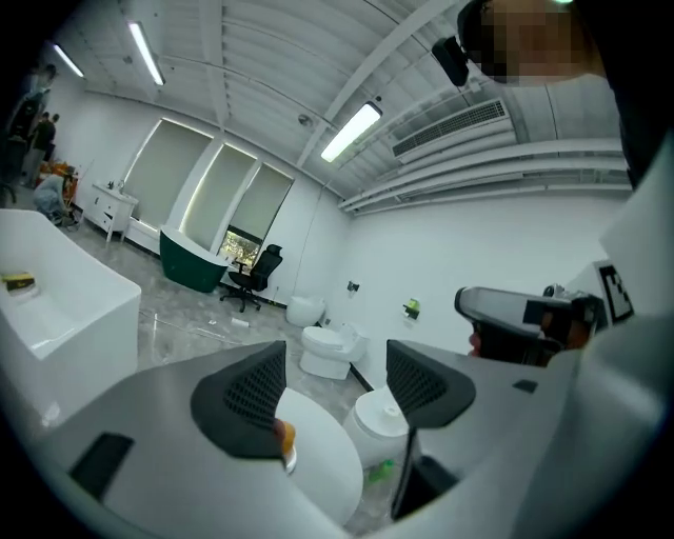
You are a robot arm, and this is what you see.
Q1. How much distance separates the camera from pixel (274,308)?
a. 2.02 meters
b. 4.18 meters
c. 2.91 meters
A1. c.

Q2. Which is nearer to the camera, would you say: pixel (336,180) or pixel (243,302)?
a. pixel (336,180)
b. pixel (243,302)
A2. b.

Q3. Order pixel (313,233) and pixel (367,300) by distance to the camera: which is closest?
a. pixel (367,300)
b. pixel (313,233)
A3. a.

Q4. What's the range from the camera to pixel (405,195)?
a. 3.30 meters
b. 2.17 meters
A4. b.

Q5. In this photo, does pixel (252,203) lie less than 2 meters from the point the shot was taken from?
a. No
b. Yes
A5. a.

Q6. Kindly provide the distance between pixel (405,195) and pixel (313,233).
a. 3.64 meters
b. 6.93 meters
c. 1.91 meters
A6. c.

